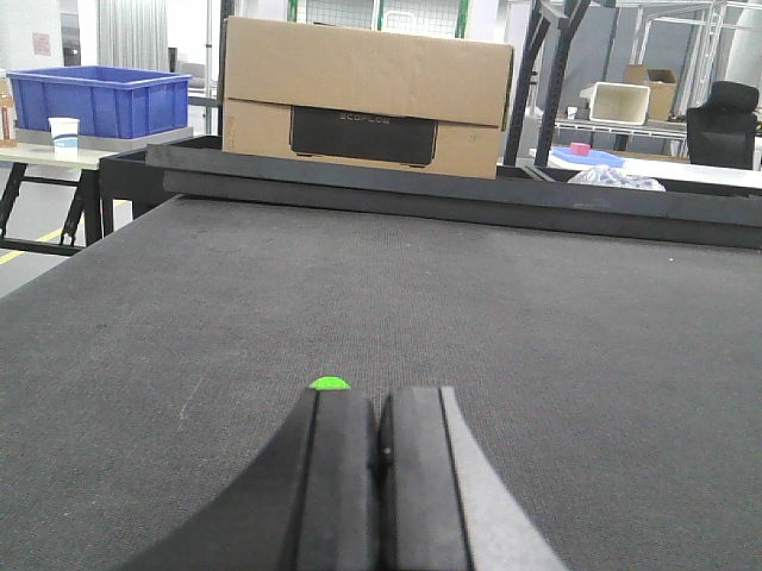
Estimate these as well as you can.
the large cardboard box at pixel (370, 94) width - 21 centimetres
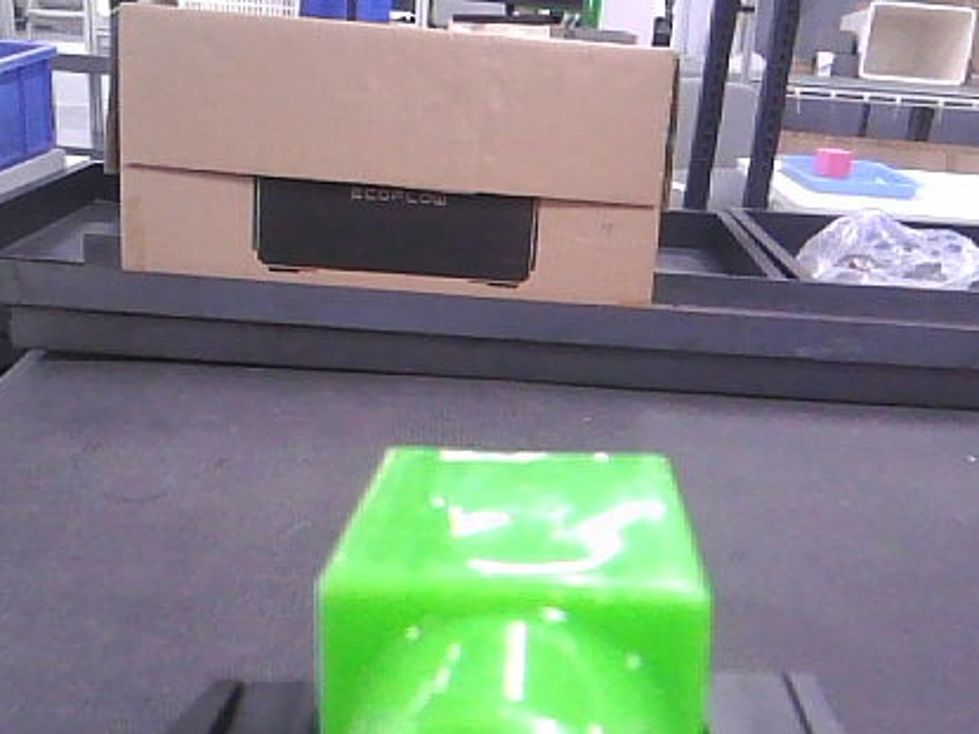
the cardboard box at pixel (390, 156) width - 21 centimetres
